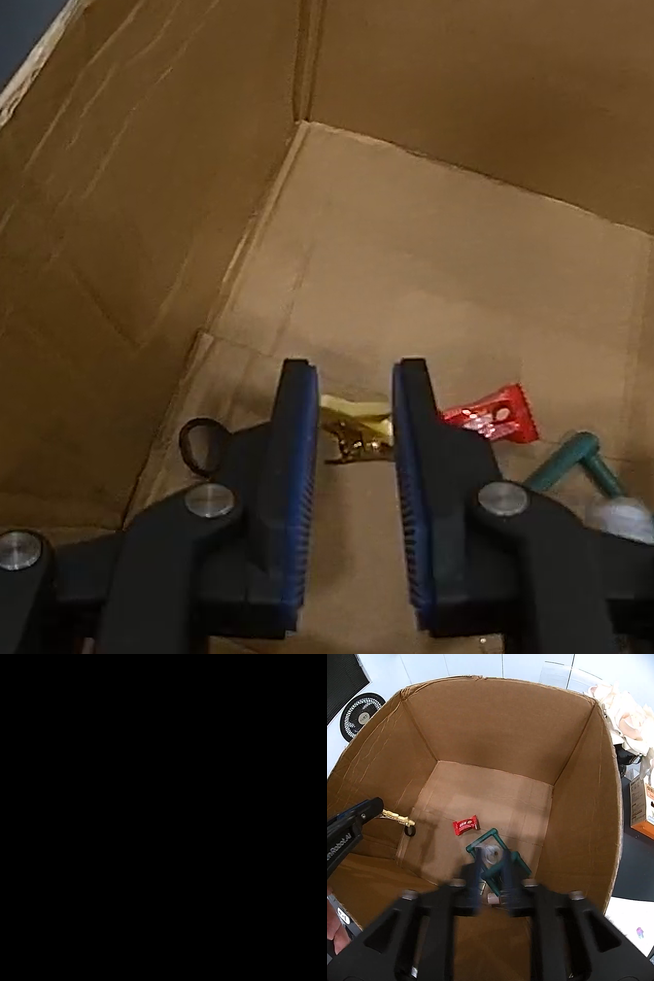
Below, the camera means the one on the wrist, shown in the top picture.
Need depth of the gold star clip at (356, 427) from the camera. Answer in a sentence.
That's 13.5 centimetres.

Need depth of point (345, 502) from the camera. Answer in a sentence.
That's 27.2 centimetres.

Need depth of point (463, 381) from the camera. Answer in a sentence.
That's 29.5 centimetres.

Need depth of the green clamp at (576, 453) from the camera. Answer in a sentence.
That's 27.5 centimetres.

